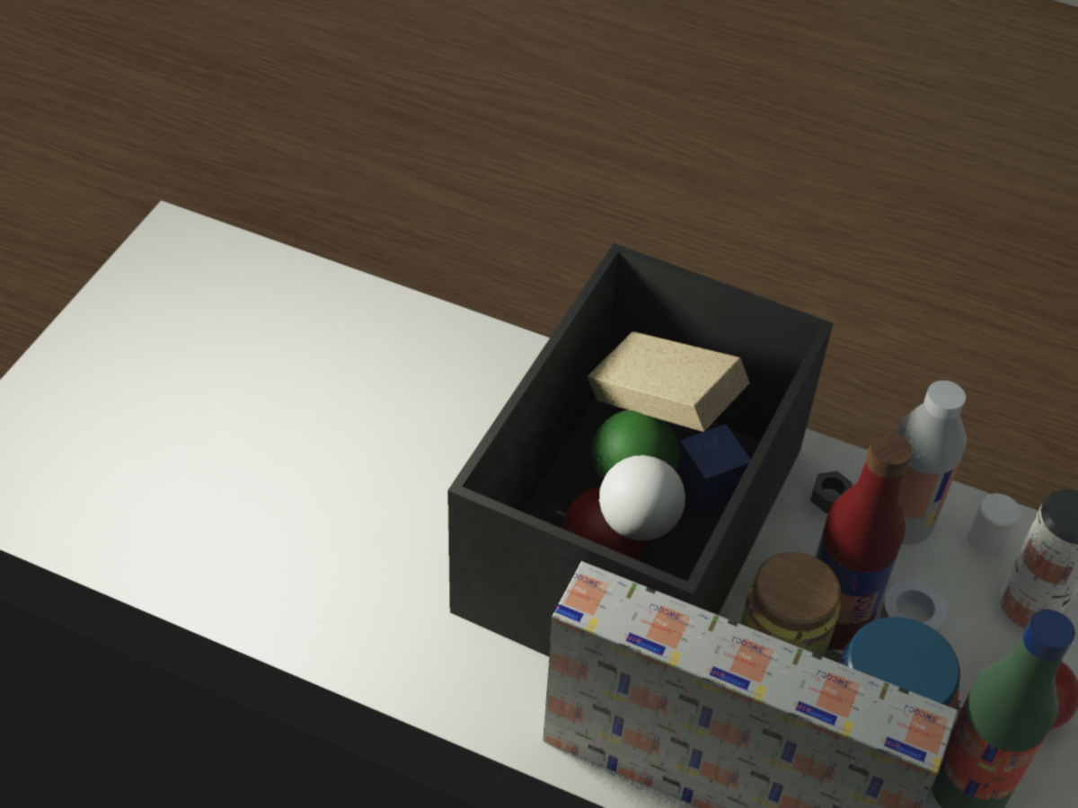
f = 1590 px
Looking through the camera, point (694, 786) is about 1.2 m away.
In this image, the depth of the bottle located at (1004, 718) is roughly 1.1 m.
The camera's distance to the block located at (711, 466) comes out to 1.4 m.
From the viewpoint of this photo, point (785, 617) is 1.2 m away.
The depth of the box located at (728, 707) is 1.1 m.
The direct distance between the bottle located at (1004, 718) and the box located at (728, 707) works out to 0.2 m.
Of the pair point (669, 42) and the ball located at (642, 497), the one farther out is point (669, 42).
